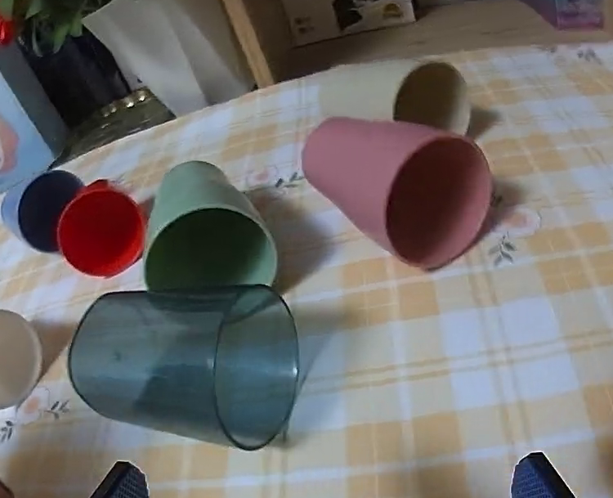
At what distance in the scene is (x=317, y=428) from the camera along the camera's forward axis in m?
0.216

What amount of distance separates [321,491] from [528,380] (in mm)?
102

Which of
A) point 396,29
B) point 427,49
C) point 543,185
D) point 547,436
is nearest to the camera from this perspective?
point 547,436

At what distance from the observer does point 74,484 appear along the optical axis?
22.9 centimetres

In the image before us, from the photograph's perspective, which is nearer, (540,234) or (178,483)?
(178,483)

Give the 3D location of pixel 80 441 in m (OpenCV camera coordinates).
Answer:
(-0.130, 0.104, 0.251)

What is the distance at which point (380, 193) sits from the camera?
233 millimetres

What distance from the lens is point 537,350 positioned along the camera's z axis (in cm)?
21.1

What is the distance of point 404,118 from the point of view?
35.0 cm

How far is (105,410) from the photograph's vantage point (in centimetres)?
21.8

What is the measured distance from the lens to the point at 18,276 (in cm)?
41.9

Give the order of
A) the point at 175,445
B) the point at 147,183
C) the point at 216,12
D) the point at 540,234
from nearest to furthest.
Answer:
the point at 175,445 → the point at 540,234 → the point at 147,183 → the point at 216,12

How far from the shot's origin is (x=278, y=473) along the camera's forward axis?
0.671 feet

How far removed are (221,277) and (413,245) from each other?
0.364 feet

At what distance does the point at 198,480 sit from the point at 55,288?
0.241 m

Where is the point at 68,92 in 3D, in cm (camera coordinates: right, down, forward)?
(-38.9, -27.1, 74.5)

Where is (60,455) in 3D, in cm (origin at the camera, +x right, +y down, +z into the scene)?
(-14.2, 11.2, 24.7)

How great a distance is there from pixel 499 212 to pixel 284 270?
134mm

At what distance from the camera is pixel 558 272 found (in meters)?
0.240

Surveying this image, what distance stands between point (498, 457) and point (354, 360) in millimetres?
85

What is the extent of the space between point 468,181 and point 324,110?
15.8cm

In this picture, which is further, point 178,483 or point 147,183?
point 147,183

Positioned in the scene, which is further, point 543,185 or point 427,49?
point 427,49
